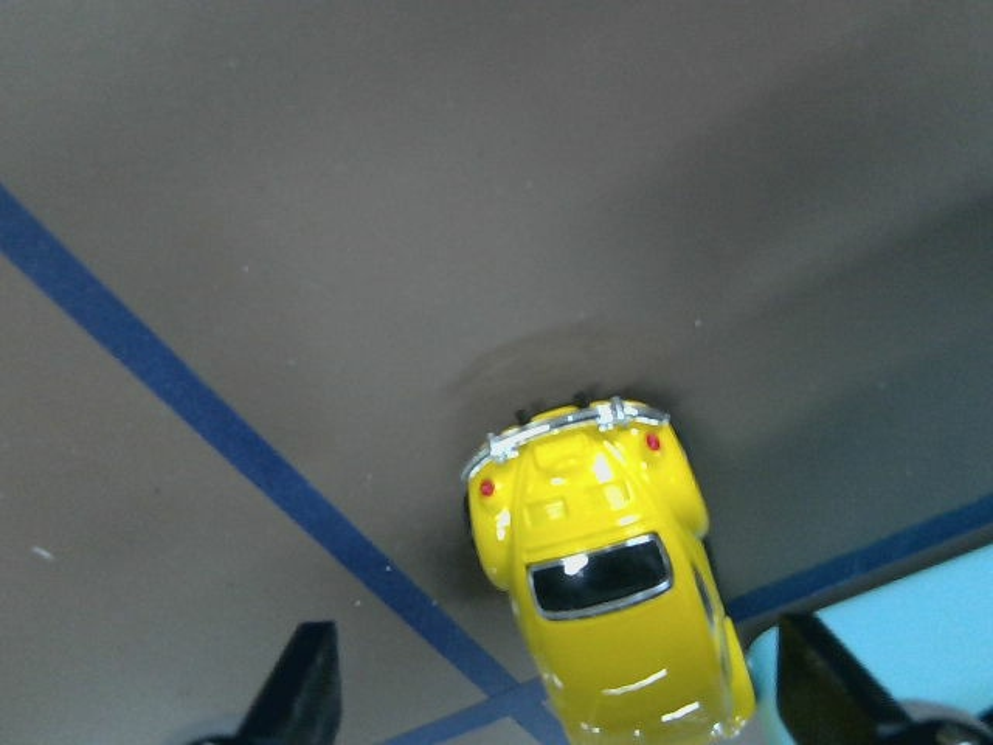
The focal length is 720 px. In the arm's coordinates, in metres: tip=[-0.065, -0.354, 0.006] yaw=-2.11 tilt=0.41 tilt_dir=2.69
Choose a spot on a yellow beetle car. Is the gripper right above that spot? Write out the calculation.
Yellow beetle car: at (587, 511)
Where the gripper would land: (552, 632)
Gap right in the picture ~ 0.005 m
Gap up in the picture ~ 0.040 m
Picture right, in the arm's axes = (cos(yaw), sin(yaw)) = (cos(-2.11), sin(-2.11)) = (-0.513, -0.858)
Picture up, in the arm's axes = (-sin(yaw), cos(yaw)) = (0.858, -0.513)
Move = gap right * picture right + gap up * picture up = 0.005 * (-0.513, -0.858) + 0.040 * (0.858, -0.513) = (0.032, -0.025) m
New position = tip + move = (-0.065, -0.354) + (0.032, -0.025) = (-0.033, -0.379) m
Length of the move = sqrt(0.032**2 + (-0.025)**2) = 0.041 m
Lined up (within 0.02 m)? 0.041 >= 0.02, so no
